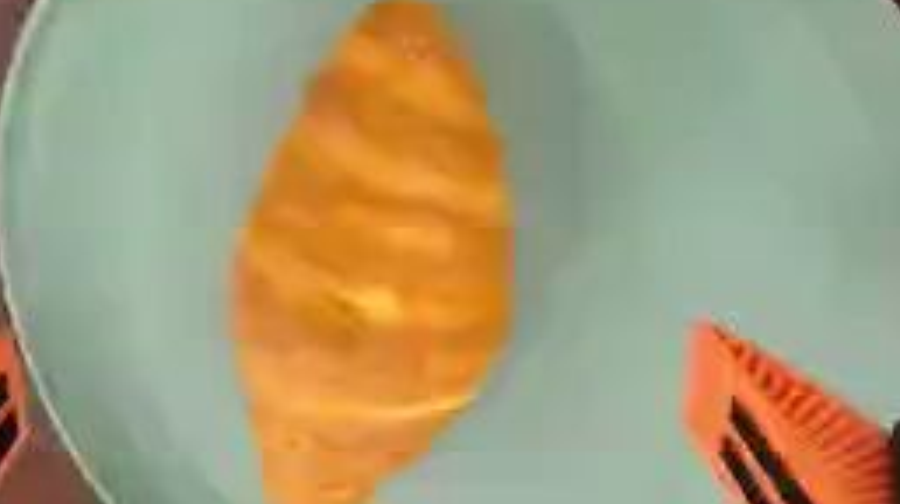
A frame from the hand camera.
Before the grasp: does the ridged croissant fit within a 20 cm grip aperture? Yes
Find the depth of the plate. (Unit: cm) About 18.5 cm
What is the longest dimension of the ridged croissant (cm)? About 12.7 cm
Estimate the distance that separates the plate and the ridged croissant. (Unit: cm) About 8.7 cm
